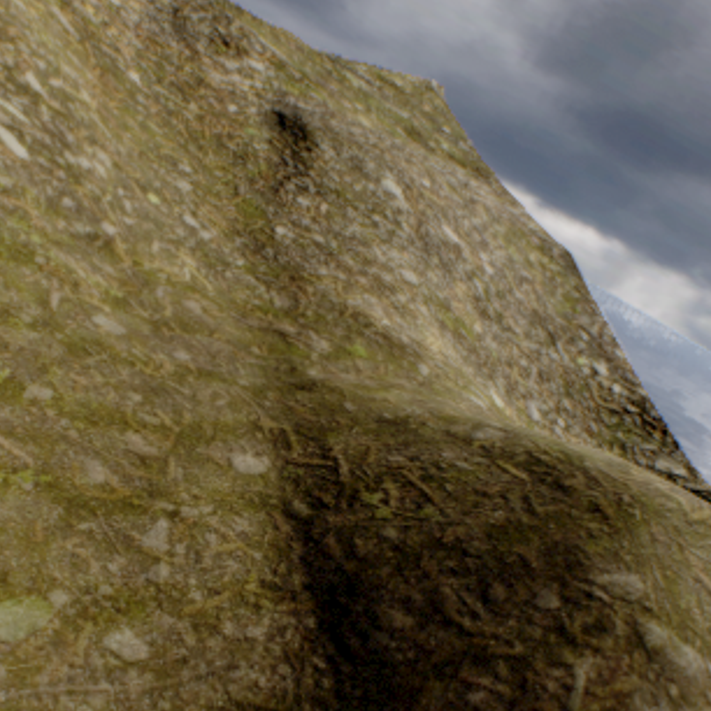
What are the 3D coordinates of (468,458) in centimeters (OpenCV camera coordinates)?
(326, 315, 2228)

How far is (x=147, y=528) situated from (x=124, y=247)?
1369cm

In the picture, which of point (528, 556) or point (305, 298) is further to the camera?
point (305, 298)

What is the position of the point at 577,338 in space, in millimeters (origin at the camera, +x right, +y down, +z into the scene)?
(14245, -649, 52063)

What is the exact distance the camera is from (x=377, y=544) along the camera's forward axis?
18.9 meters

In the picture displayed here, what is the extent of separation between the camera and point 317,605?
1755cm

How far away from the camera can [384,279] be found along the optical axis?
38.0 meters

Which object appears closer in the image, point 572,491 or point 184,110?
point 572,491

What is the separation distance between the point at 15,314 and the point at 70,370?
239 cm

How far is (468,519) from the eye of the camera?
19.8 meters

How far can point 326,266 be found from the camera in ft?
117

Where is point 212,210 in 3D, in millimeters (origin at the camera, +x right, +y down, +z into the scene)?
(-6738, -6448, 35773)

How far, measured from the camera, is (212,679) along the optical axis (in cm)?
1537

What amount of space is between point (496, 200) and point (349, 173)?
2155 centimetres

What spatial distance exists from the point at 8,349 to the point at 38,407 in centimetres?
217

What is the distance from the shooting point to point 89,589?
15.9 metres

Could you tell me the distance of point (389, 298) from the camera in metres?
36.6

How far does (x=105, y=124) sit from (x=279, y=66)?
23.3 meters

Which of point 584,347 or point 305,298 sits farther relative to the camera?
point 584,347

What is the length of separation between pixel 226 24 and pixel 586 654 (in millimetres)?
49824

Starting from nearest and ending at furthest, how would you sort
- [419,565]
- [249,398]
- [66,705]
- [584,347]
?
1. [66,705]
2. [419,565]
3. [249,398]
4. [584,347]

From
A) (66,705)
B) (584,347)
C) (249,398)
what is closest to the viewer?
(66,705)

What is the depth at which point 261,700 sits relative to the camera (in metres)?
15.2
